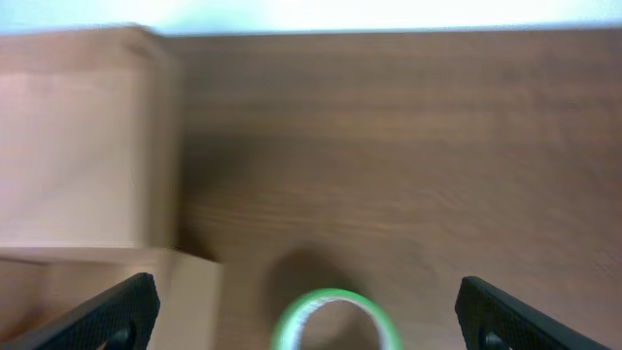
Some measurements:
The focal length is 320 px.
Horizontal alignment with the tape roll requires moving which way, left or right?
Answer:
Left.
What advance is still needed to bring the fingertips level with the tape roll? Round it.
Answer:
0.12 m.
